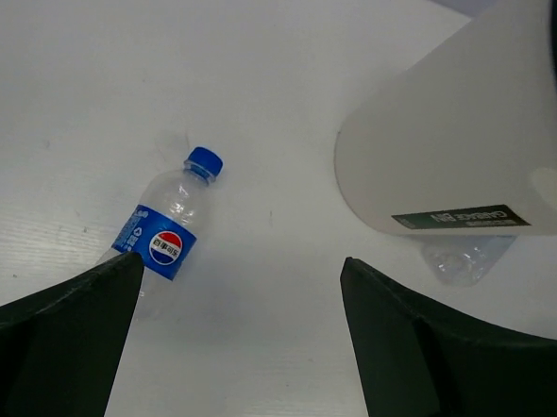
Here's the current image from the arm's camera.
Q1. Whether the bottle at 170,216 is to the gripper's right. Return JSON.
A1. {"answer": false}

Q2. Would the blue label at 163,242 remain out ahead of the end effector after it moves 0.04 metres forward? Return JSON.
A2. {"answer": true}

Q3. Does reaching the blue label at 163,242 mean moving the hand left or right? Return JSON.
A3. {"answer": "left"}

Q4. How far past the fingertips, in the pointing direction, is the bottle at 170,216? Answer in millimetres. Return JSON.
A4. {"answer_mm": 105}

